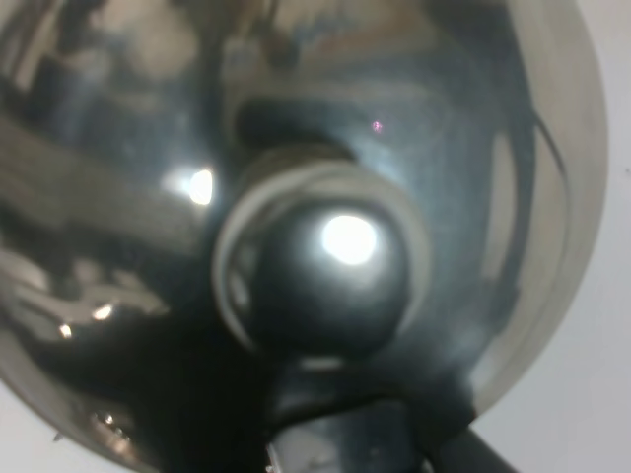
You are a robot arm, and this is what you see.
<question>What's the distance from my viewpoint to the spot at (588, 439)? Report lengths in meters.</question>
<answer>0.374m</answer>
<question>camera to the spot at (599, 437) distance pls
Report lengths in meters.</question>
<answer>0.373m</answer>
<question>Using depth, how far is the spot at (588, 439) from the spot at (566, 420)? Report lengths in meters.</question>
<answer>0.017m</answer>
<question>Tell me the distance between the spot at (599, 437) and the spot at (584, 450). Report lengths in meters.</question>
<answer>0.013m</answer>
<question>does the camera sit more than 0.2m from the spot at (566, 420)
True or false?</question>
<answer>true</answer>
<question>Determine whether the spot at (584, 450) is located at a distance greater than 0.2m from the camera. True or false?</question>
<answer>true</answer>
